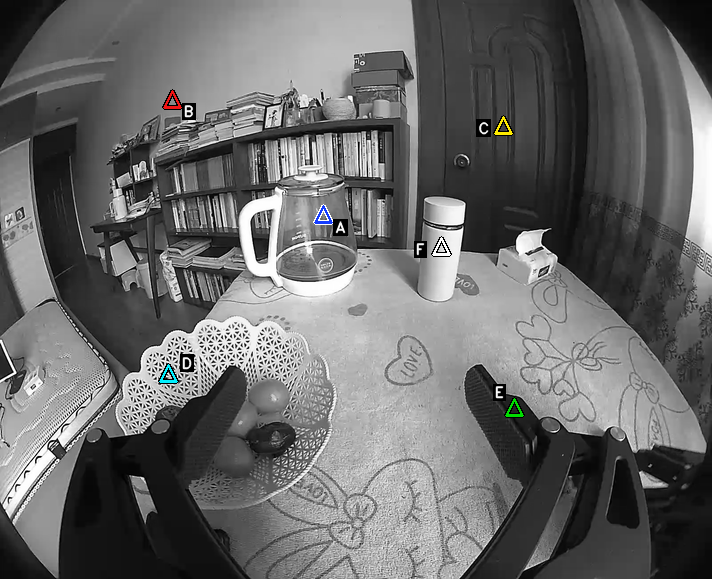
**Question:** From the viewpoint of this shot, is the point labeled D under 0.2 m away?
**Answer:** no

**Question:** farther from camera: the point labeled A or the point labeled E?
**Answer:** the point labeled A

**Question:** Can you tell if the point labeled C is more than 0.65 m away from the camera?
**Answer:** yes

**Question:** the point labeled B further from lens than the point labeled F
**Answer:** yes

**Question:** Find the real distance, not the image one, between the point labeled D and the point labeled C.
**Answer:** 1.380 m

